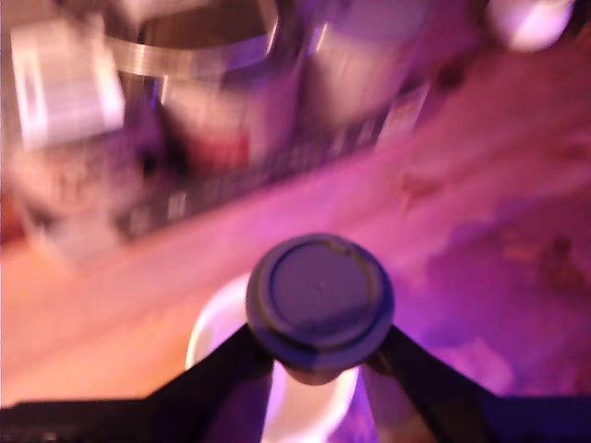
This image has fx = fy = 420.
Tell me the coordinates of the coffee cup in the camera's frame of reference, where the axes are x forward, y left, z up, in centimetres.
(20.5, 4.2, -5.7)
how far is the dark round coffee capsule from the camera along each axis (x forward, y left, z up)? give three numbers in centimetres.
(9.0, -0.5, -1.7)
